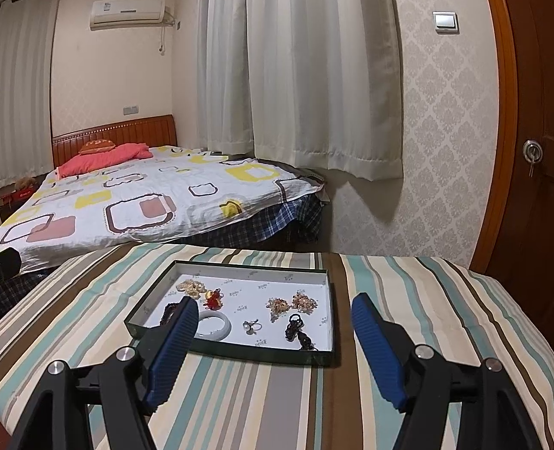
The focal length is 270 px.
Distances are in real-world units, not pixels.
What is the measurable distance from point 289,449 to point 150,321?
0.32 m

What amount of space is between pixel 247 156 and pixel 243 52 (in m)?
0.64

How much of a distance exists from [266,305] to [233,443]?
26.4 centimetres

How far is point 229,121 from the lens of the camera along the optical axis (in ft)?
4.70

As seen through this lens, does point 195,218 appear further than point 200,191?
No

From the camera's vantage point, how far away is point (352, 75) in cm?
79.6

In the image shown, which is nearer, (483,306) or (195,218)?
(483,306)

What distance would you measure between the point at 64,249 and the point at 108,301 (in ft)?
1.16

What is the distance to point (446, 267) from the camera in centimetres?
55.7

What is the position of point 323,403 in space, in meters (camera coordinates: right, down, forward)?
(0.059, 0.224, 0.274)

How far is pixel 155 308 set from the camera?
1.445 feet

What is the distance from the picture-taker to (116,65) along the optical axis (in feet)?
6.63

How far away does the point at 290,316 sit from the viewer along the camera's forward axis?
412 mm

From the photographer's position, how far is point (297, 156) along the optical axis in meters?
1.11

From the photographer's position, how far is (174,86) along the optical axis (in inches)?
97.32

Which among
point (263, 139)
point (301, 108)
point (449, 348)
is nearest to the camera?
point (449, 348)

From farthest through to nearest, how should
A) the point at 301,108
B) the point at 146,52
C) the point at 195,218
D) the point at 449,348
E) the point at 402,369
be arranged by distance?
the point at 146,52 > the point at 301,108 > the point at 195,218 > the point at 449,348 > the point at 402,369

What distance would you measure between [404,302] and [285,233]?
0.74 meters

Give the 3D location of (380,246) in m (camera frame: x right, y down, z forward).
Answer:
(0.433, 0.088, 1.040)

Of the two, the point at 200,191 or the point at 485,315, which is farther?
the point at 200,191

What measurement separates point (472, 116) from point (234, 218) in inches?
35.76

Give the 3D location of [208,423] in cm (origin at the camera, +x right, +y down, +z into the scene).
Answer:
(-8.2, 23.8, 24.4)

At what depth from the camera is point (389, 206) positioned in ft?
3.16
